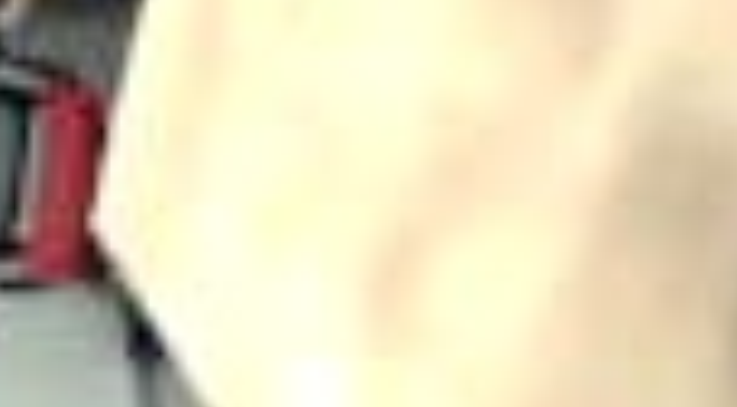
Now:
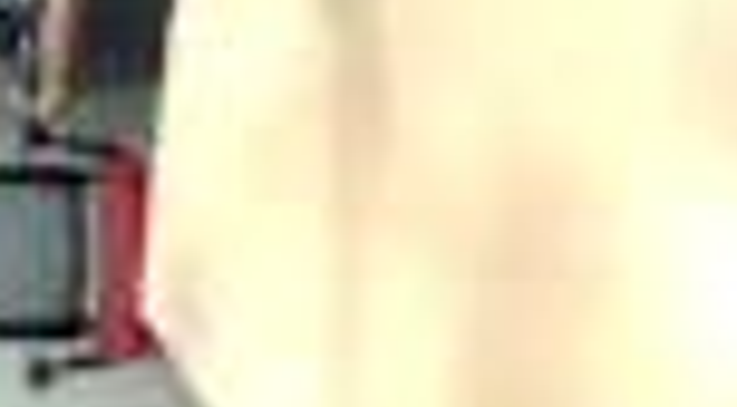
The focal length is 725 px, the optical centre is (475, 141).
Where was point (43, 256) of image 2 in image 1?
out of view
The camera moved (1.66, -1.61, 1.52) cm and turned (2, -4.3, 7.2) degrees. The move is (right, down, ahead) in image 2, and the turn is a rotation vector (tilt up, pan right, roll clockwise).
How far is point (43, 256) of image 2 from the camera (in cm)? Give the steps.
Same point in image 1: out of view, so can't triangulate
Depth ≈ 171.5 cm
